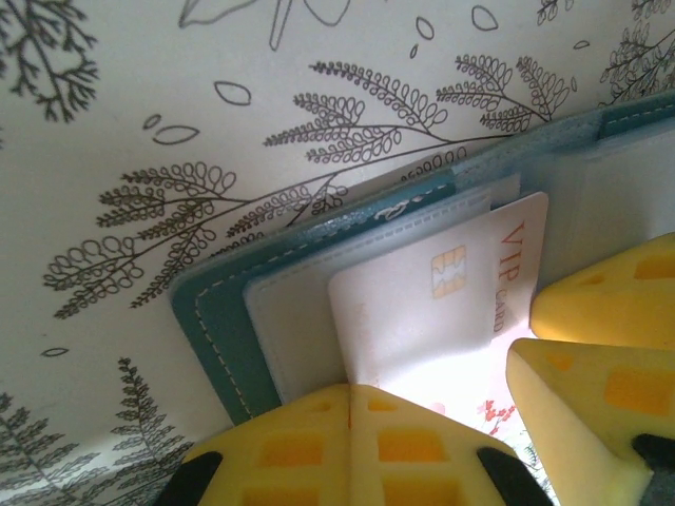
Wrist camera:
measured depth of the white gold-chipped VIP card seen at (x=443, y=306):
9.3 centimetres
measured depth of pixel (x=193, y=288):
6.9 centimetres
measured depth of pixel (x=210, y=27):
5.5 centimetres
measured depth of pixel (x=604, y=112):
9.6 centimetres
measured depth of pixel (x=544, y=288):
10.7 centimetres
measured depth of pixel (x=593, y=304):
9.7 centimetres
